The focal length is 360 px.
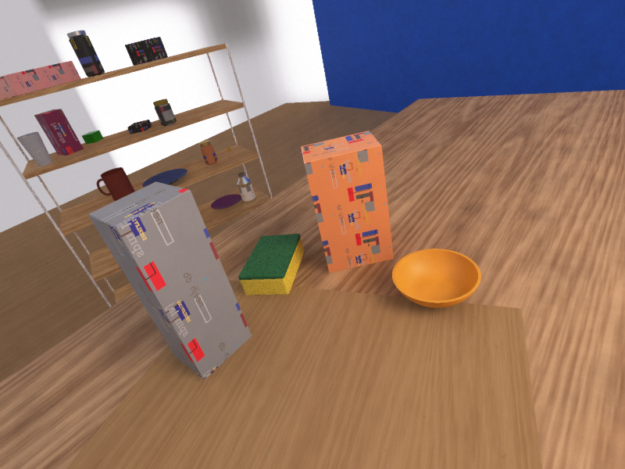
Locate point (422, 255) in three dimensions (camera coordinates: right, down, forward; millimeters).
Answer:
(141, 27, 456)

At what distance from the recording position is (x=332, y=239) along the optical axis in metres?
0.477

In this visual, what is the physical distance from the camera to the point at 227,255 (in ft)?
1.974

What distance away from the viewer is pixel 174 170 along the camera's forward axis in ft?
5.493

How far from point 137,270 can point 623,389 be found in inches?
16.79

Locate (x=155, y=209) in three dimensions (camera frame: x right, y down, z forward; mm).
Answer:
(-136, -22, 308)

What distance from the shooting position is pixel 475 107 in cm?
100.3

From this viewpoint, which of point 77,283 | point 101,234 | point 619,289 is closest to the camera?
point 101,234

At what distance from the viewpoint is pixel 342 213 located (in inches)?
18.03

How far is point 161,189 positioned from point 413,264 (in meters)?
0.308

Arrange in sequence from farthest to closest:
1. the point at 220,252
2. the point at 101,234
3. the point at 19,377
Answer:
the point at 220,252 > the point at 19,377 > the point at 101,234

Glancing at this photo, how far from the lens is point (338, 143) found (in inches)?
17.83

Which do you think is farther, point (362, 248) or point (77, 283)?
point (77, 283)

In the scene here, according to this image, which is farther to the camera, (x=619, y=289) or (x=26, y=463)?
(x=619, y=289)

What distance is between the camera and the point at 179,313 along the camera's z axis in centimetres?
34.7

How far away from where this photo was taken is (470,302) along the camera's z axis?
1.335 ft

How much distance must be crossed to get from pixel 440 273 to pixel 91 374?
44.7 centimetres

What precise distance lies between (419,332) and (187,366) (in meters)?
0.267

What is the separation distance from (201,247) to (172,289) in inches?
1.88

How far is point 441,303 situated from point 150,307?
12.04 inches

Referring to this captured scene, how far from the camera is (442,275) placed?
44.5 centimetres

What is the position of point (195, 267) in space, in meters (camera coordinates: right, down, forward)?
(-0.115, 0.033, 0.351)

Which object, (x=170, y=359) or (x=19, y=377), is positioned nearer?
(x=170, y=359)
